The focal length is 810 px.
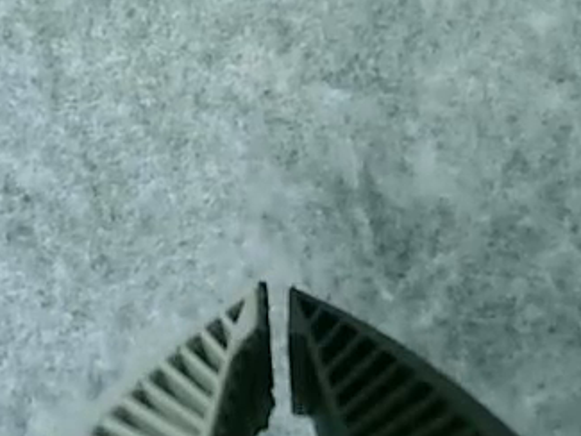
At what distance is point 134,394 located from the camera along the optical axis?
0.10 meters

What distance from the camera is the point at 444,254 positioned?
158 mm

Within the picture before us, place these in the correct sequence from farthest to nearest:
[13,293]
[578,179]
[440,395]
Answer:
[13,293], [578,179], [440,395]

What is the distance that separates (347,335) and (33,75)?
100mm

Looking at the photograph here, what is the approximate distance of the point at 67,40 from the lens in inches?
6.98

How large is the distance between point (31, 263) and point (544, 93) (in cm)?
11.3

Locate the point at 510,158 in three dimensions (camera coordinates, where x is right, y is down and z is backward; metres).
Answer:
(0.043, -0.012, -0.156)

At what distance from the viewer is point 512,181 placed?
0.16m

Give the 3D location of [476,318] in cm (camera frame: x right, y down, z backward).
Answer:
(3.7, 2.0, -15.7)

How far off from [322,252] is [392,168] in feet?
0.07

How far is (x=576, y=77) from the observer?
153 millimetres

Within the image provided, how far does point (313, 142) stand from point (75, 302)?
61 mm

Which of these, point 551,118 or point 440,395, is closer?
point 440,395

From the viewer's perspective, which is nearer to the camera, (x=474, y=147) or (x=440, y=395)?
(x=440, y=395)

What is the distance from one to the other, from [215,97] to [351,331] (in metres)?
0.07

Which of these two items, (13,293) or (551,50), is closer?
(551,50)

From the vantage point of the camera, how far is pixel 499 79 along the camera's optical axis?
15.6 centimetres

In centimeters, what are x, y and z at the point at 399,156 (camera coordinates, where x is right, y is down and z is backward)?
(2.2, -1.2, -16.1)

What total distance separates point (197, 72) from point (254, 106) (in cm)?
1.4

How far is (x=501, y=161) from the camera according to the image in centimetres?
15.6

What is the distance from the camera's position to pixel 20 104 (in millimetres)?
180

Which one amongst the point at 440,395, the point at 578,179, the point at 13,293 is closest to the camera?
the point at 440,395

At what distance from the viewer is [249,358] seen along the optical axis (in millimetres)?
114
